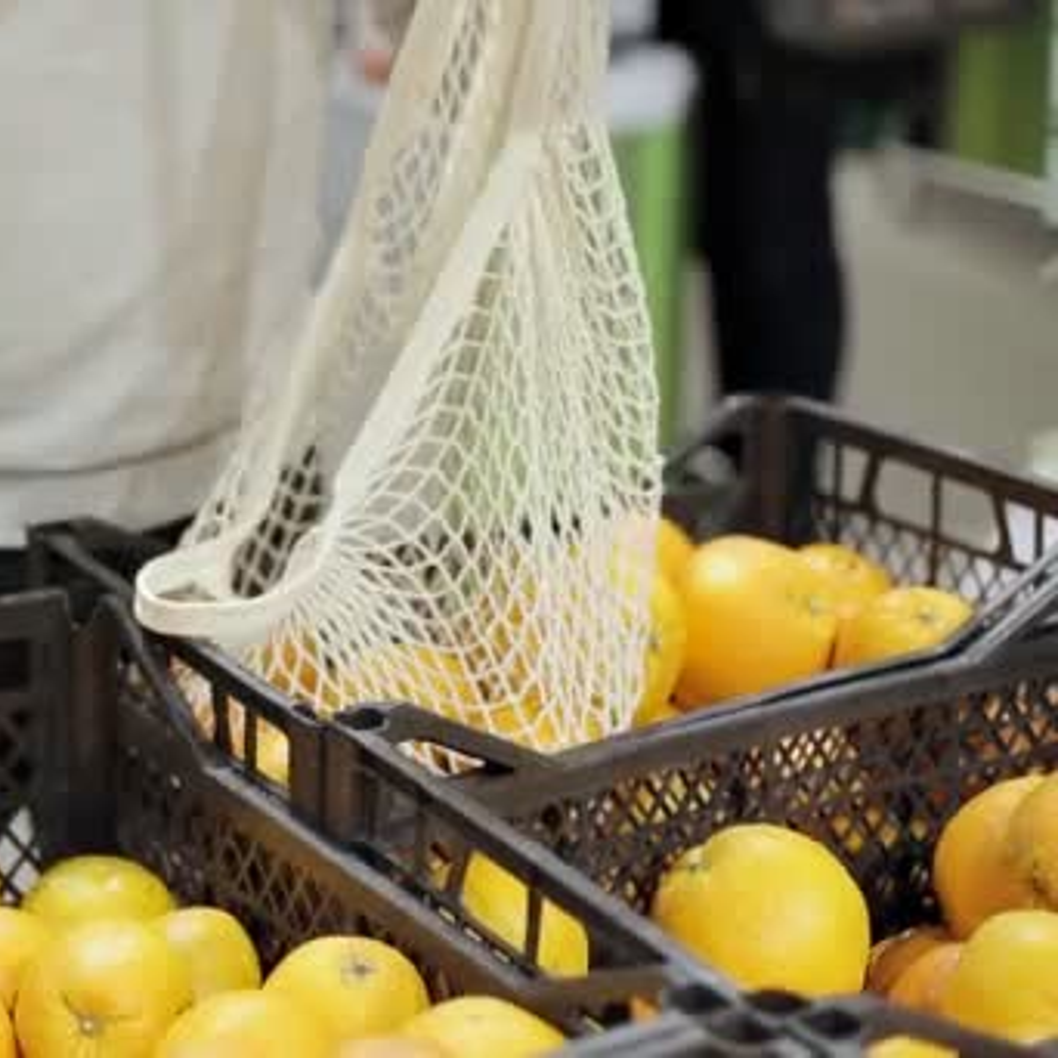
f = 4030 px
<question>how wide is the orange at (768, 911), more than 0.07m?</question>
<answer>yes</answer>
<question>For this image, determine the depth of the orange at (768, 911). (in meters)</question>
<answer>1.58m.</answer>
